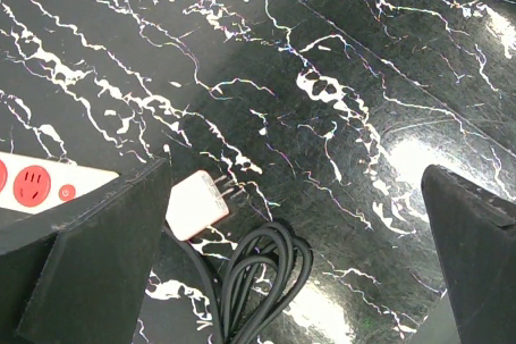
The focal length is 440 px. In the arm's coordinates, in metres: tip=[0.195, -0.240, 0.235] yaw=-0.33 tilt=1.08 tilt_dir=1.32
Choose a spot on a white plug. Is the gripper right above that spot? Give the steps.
White plug: at (199, 206)
Spot straight below the gripper: (340, 197)
Gap right in the picture ≈ -0.112 m
Gap up in the picture ≈ -0.009 m
Picture right, in the arm's axes = (cos(yaw), sin(yaw)) = (cos(-0.33), sin(-0.33)) = (0.946, -0.324)
Picture up, in the arm's axes = (-sin(yaw), cos(yaw)) = (0.324, 0.946)
Move = gap right × picture right + gap up × picture up = -0.112 × (0.946, -0.324) + (-0.009) × (0.324, 0.946) = (-0.109, 0.028) m
New position = tip + move = (0.195, -0.240) + (-0.109, 0.028) = (0.086, -0.212) m
Length of the move = √((-0.109)² + 0.028²) = 0.113 m
Lined up (within 0.02 m)? 0.113 ≥ 0.02, so no
